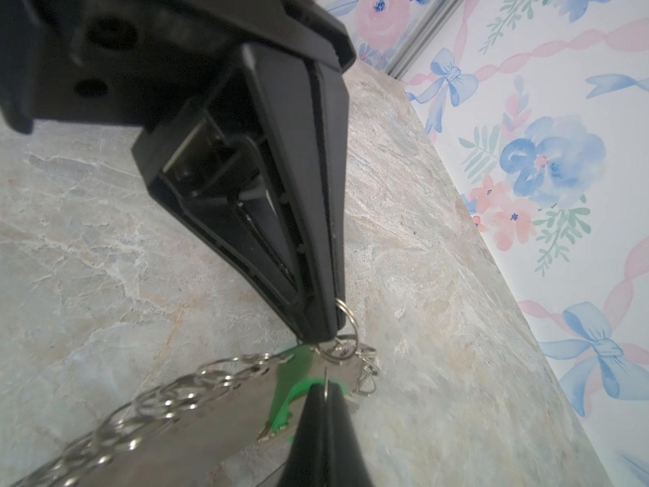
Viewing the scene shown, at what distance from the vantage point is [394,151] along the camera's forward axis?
50.0cm

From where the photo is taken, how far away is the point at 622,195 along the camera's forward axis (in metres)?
0.420

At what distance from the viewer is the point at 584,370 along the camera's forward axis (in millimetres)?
456

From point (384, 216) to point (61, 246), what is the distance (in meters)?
0.331

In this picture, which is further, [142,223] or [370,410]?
[370,410]

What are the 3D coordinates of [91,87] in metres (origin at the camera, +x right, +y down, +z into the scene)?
(-0.054, -0.034, 0.064)

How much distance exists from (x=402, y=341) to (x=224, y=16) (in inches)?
11.87

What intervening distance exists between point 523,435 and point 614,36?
1.859ft

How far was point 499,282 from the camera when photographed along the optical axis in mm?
503

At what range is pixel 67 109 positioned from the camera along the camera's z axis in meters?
0.066

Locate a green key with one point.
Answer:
[293, 380]

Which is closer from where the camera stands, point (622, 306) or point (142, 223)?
point (142, 223)

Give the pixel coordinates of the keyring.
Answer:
(191, 417)

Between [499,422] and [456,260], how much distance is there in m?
0.210

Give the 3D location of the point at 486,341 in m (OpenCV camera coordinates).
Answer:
(0.230, 0.131, 0.390)

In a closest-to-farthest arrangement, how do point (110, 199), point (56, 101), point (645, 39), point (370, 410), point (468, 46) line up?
point (56, 101), point (110, 199), point (370, 410), point (645, 39), point (468, 46)

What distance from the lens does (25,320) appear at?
14.9cm

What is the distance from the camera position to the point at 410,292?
344mm

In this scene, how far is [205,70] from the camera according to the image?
0.064 m
